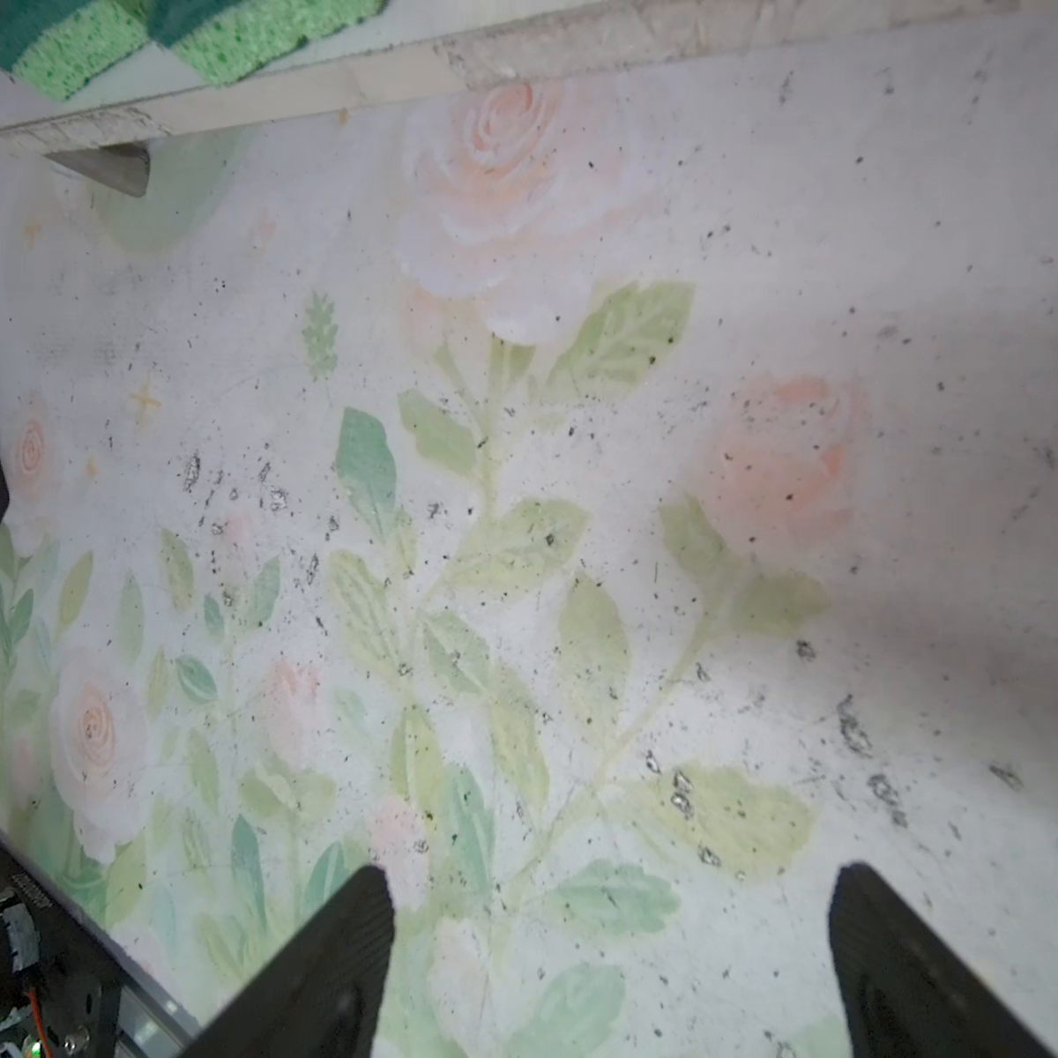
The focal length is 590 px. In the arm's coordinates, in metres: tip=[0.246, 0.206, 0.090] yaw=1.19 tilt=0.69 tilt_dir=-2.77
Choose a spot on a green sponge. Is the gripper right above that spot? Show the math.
Green sponge: pixel (55, 41)
Where the gripper would land: (746, 755)
Error right in the picture ≈ -0.204 m
Error up in the picture ≈ 0.211 m
Picture right, in the arm's axes = (cos(yaw), sin(yaw)) = (cos(1.19), sin(1.19)) = (0.372, 0.928)
Picture up, in the arm's axes = (-sin(yaw), cos(yaw)) = (-0.928, 0.372)
Move = error right × picture right + error up × picture up = -0.204 × (0.372, 0.928) + 0.211 × (-0.928, 0.372) = (-0.272, -0.111) m
Target = tip + move = (0.246, 0.206) + (-0.272, -0.111) = (-0.026, 0.095) m
Length of the move = √((-0.272)² + (-0.111)²) = 0.294 m
Lined up (within 0.02 m)? 0.294 ≥ 0.02, so no
